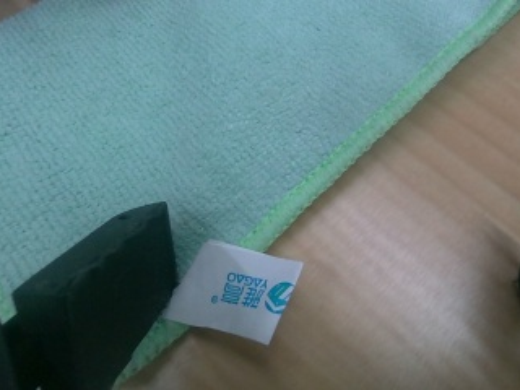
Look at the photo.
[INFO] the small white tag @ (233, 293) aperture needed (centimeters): 3
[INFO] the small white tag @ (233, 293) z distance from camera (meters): 0.09
